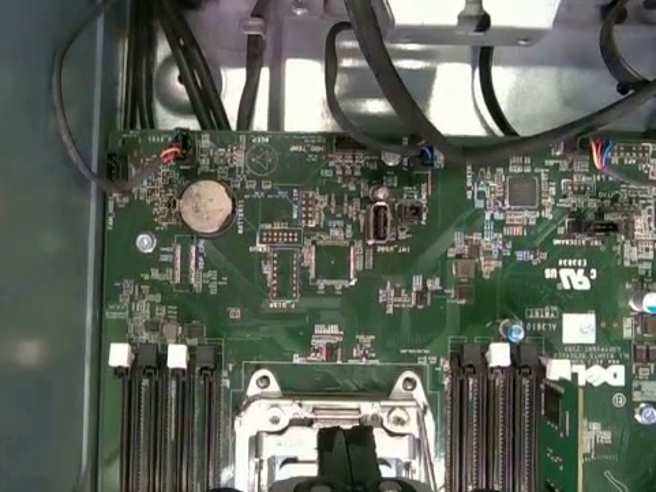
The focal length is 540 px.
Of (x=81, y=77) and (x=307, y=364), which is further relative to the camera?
(x=307, y=364)

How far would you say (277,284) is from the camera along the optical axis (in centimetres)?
21.1

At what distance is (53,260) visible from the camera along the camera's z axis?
174 millimetres

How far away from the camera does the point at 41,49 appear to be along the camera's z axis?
16.0 centimetres

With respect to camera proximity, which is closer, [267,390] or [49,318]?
[49,318]

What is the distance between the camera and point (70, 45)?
0.580 ft

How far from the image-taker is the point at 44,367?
0.553 feet

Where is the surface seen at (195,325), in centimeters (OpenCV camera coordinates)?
(-5.1, 3.1, 20.9)

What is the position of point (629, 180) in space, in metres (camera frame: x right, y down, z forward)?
(0.119, -0.026, 0.214)

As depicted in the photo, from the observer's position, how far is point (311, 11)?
224mm

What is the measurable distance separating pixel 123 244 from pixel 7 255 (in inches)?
2.48

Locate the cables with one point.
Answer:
(377, 52)

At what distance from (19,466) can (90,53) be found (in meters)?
0.14

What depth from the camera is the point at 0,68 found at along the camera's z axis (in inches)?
5.50

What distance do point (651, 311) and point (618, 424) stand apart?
47 mm

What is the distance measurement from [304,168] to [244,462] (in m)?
0.12

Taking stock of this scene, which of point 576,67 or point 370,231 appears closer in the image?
point 370,231

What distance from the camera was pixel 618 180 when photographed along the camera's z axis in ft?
0.71
